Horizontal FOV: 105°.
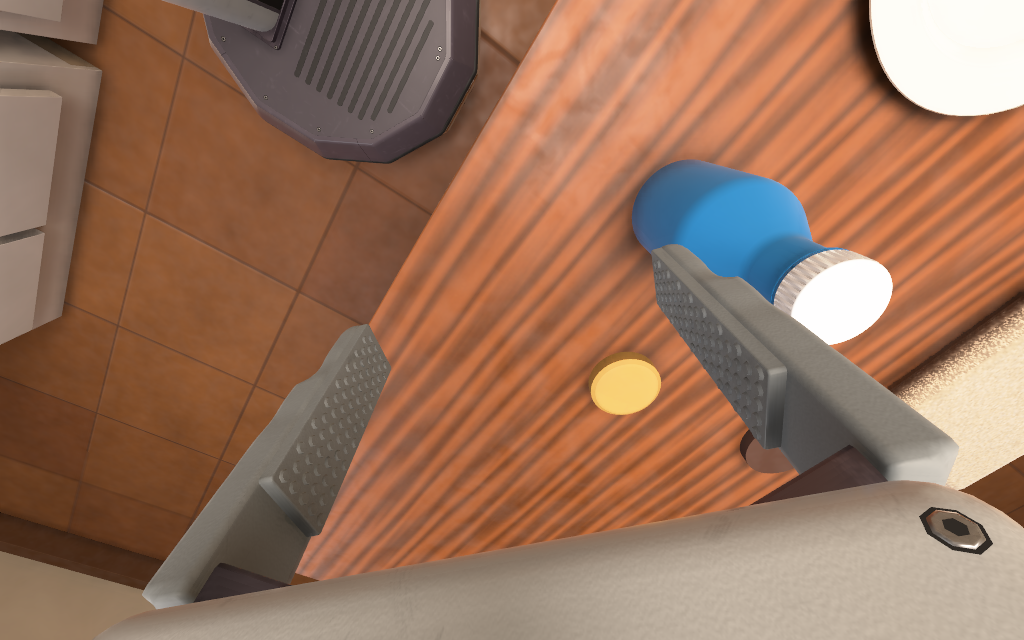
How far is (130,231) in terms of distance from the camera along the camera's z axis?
3.798 ft

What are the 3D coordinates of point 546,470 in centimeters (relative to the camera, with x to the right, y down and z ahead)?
(5.0, 21.9, 57.4)

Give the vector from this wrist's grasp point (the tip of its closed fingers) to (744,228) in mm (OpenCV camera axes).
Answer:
(150, -57, 107)

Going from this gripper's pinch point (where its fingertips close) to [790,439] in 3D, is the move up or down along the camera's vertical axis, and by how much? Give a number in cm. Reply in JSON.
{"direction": "down", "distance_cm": 2.6}

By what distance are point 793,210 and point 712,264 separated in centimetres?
5.8

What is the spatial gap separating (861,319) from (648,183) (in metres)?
0.215

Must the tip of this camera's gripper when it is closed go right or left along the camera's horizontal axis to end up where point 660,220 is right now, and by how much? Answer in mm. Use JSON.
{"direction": "right", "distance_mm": 122}

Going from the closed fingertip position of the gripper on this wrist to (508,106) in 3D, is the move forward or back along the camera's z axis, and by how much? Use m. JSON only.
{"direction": "forward", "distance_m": 0.206}

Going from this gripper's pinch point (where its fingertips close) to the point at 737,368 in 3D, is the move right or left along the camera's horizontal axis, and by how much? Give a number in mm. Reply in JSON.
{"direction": "right", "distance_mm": 50}

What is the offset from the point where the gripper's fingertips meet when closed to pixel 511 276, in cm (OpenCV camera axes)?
(0.0, -4.5, 28.3)

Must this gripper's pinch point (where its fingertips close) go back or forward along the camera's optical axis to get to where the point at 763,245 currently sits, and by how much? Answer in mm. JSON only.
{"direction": "forward", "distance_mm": 95}

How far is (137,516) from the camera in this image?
5.774ft

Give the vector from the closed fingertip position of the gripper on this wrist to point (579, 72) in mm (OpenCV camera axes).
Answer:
(59, -212, 195)

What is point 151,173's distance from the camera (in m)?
1.083

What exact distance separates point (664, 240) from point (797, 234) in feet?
0.298

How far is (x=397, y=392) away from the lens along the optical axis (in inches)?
19.77

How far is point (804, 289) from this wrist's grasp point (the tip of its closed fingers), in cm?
15.9

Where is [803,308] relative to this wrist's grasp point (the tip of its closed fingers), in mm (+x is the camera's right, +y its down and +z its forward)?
(152, -4, 59)

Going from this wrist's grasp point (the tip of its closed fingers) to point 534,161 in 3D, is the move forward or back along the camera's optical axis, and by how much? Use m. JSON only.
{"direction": "forward", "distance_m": 0.228}

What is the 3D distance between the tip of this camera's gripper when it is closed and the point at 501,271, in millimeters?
285
